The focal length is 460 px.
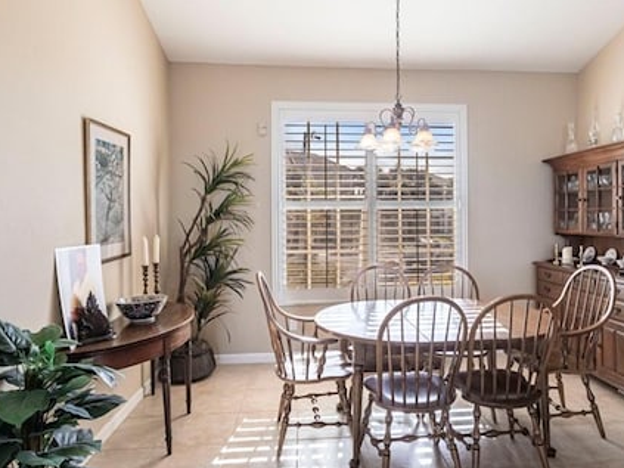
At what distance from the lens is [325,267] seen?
436cm

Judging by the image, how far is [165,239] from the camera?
4.19 m

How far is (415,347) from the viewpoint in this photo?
223 centimetres

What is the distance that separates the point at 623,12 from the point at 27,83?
13.5ft

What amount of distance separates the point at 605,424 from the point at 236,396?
2548 millimetres

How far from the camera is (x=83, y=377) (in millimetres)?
1670

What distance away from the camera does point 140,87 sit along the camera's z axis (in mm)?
3567

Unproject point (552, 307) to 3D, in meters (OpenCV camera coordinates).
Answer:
(1.13, 0.35, 2.11)

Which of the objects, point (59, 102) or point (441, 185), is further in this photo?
point (441, 185)

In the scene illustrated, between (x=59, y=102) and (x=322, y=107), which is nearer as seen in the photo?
(x=59, y=102)

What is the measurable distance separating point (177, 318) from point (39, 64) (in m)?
1.53

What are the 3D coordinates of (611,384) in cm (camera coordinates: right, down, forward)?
(222, 112, 330)

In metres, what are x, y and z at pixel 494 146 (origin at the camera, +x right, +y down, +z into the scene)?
(1.77, -0.84, 4.39)

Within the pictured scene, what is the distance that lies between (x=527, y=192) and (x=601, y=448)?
250 cm

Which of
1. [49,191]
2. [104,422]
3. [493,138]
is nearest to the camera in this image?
[49,191]

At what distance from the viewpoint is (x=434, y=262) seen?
14.4 ft

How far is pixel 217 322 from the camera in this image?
433 cm

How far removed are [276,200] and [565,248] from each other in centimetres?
263

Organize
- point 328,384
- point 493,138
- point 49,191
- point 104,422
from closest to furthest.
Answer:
1. point 49,191
2. point 104,422
3. point 328,384
4. point 493,138

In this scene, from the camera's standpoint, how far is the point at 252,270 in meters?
4.32

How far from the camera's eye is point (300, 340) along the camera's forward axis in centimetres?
261

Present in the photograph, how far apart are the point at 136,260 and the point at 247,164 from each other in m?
1.33

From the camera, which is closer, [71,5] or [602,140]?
[71,5]
